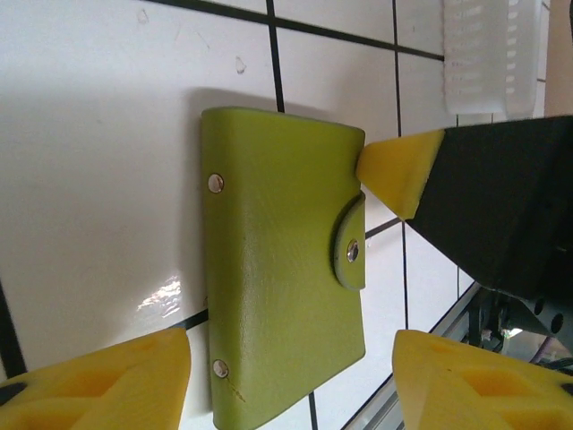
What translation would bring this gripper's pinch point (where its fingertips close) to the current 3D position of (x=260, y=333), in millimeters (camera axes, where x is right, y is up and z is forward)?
(-10, -5, 26)

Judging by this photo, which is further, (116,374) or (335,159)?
(335,159)

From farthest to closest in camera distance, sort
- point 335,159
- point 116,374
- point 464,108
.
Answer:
point 464,108 > point 335,159 > point 116,374

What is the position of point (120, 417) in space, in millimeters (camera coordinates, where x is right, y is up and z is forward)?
(-27, -33, 58)

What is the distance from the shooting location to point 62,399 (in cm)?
6.0

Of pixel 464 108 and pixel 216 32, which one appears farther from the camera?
pixel 464 108

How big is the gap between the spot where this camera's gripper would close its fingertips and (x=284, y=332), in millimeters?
35

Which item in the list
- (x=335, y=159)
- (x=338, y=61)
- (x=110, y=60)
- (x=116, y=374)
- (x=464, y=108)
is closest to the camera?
(x=116, y=374)

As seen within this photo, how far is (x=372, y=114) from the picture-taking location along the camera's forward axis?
0.189 m

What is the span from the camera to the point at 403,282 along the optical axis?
0.232m

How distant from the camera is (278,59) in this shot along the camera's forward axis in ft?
0.451

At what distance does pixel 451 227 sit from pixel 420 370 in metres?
0.060

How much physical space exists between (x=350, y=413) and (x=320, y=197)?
133mm

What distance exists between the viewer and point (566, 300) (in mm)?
106

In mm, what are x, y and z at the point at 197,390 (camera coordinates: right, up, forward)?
(-30, -60, 122)

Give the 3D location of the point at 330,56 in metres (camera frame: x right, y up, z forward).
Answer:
(0.021, 0.073, 0.160)

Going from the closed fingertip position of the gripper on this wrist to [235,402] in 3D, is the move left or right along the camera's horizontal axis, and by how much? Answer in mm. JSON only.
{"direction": "left", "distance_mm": 18}

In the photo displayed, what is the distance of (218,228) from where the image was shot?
110 millimetres

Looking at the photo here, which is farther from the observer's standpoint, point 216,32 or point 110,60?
point 216,32

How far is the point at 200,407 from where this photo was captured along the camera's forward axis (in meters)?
0.123

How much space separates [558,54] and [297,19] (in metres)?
0.622

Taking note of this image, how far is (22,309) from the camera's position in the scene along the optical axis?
8.4 centimetres

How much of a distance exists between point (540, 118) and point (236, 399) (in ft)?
0.431

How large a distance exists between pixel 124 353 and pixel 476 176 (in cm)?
11.4

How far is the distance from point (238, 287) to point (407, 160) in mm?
75

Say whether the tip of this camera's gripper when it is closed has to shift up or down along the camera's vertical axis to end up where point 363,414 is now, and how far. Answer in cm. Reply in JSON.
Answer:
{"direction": "down", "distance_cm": 7.9}

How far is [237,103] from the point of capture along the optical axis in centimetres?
12.5
